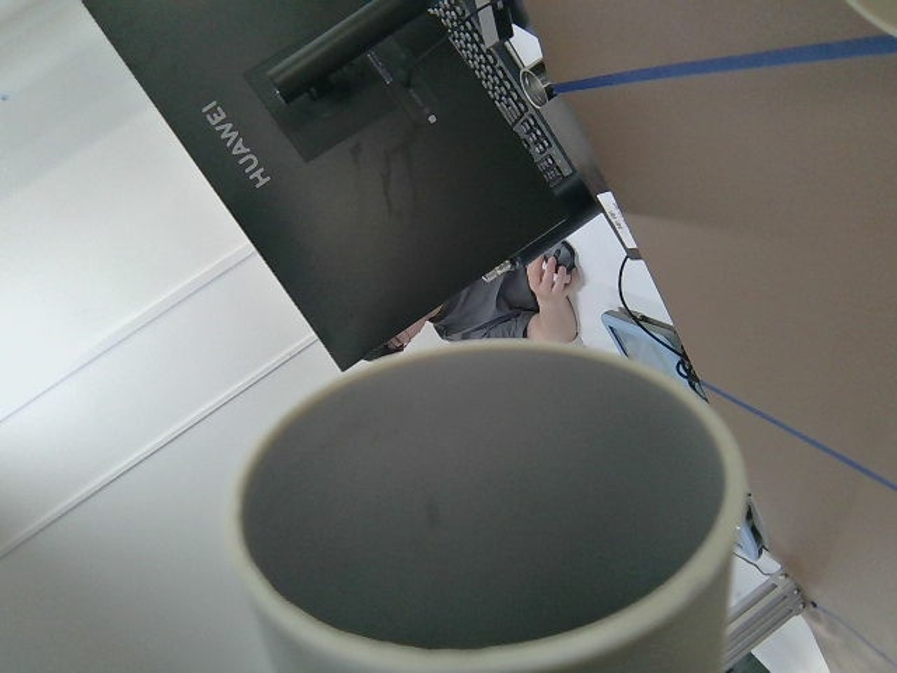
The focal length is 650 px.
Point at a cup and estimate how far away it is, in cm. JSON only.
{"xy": [484, 505], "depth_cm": 14.9}
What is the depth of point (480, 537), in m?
0.15
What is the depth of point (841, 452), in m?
0.61
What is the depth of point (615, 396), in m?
0.13
